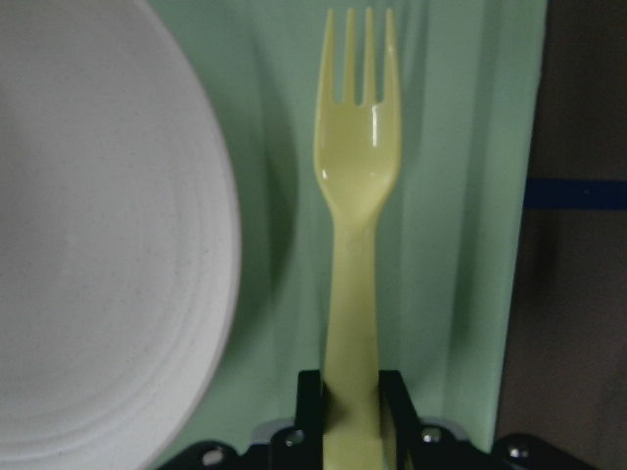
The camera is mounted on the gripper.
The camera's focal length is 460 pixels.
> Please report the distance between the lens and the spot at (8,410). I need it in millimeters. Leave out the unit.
170
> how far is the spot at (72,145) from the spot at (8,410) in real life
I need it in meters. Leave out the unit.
0.103
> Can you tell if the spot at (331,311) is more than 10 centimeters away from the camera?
Yes.
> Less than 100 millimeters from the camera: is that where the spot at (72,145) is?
No.
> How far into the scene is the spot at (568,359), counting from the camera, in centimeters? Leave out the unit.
16.0
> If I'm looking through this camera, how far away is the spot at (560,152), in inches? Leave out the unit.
5.9
